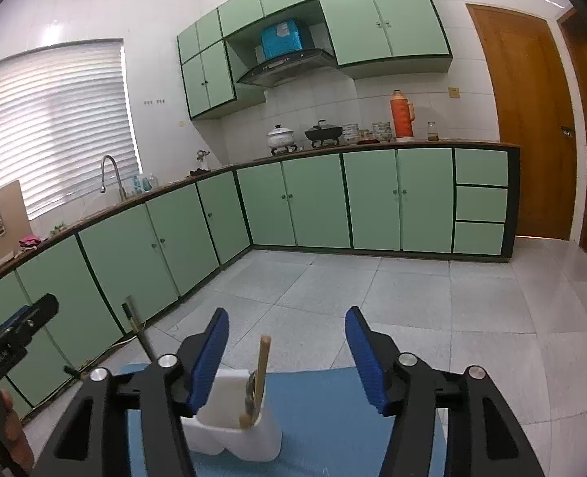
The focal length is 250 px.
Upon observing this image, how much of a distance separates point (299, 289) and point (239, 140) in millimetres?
1801

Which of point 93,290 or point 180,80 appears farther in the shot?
point 180,80

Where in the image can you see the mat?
(328, 450)

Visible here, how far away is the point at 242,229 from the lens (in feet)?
6.960

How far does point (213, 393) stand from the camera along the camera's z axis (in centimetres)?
22.1

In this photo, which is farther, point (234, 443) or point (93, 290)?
point (93, 290)

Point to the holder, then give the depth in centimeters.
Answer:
(238,430), 17.2 centimeters

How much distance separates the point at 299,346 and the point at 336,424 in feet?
2.725

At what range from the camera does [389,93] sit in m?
1.637

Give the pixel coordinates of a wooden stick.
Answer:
(263, 367)

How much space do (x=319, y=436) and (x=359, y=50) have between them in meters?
1.819

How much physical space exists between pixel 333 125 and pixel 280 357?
1.599m

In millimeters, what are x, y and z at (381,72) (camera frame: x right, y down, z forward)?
(677, -1266, 1509)

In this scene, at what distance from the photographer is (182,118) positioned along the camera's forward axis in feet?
6.714

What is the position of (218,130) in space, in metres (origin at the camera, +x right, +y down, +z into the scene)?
(-0.813, -1.199, 2.478)

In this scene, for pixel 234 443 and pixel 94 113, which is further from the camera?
pixel 94 113

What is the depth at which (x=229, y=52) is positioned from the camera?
168.0cm

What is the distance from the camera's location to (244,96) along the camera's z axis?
6.228 feet

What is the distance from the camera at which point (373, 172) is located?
147.4 cm

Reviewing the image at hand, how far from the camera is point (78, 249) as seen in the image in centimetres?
95.0
